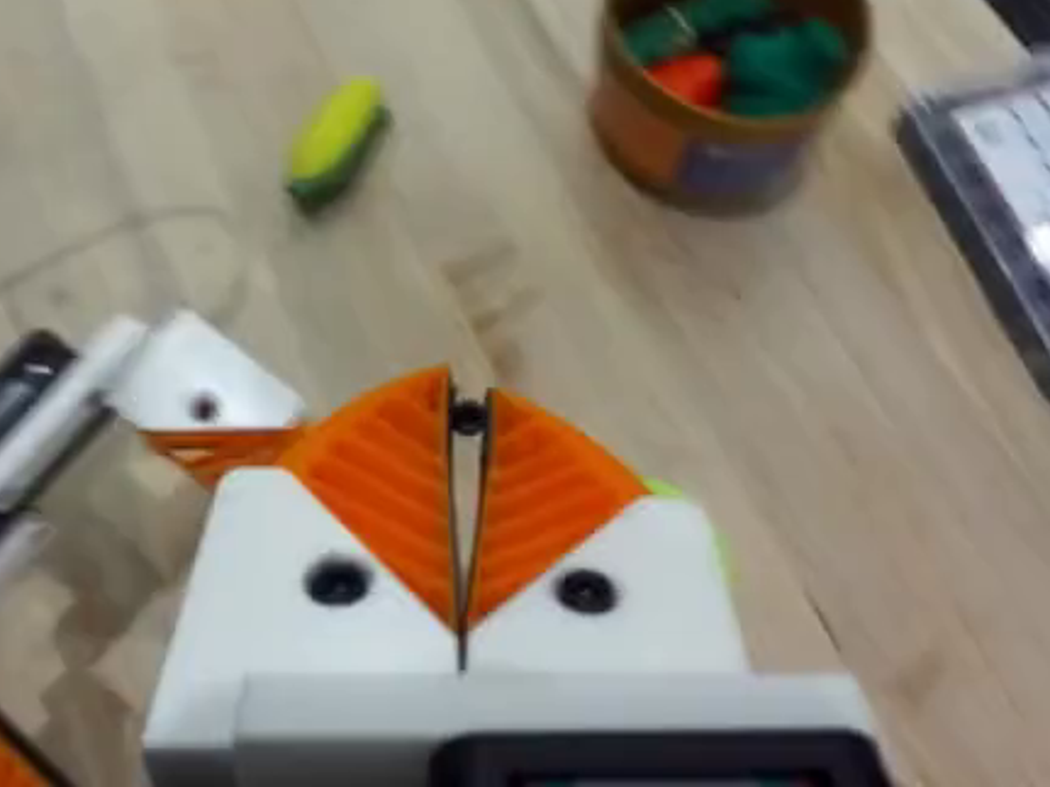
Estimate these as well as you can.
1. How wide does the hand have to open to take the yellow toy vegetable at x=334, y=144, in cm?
3.5 centimeters
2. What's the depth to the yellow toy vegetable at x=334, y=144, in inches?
19.7 inches
